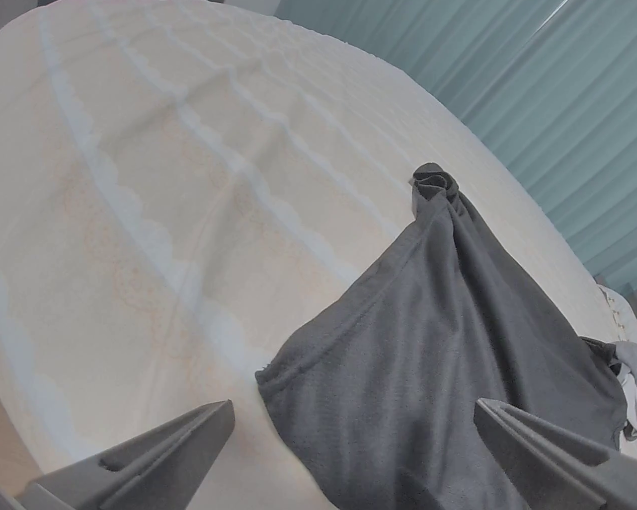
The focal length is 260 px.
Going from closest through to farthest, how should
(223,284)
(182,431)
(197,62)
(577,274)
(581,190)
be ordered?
1. (182,431)
2. (223,284)
3. (197,62)
4. (577,274)
5. (581,190)

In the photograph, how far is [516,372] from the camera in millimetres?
157

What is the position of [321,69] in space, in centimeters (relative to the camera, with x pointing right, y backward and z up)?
(-0.3, -39.3, 31.2)

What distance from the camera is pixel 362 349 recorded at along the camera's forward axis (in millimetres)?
123

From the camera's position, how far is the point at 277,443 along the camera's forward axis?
8.5 centimetres

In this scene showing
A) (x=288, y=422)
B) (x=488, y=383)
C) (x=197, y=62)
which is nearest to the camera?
(x=288, y=422)

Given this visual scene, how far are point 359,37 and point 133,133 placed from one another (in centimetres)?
188.1

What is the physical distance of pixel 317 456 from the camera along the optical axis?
0.275ft

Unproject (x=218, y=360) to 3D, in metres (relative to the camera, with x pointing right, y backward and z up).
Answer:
(-0.040, -0.096, -0.041)

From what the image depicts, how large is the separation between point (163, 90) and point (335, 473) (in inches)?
10.76

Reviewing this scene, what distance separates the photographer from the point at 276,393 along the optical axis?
0.307ft

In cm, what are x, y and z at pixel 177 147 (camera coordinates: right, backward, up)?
(-9.1, -15.4, 7.0)

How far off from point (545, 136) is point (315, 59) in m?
1.384

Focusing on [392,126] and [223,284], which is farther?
[392,126]

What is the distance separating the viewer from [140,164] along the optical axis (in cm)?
13.4

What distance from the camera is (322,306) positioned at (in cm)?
13.1

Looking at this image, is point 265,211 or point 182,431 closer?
point 182,431

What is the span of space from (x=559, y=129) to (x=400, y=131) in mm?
1362

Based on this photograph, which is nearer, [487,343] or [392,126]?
[487,343]

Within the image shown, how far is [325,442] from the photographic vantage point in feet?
0.289

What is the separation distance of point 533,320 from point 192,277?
0.319 metres

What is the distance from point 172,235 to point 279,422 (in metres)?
0.097

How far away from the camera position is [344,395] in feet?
0.341
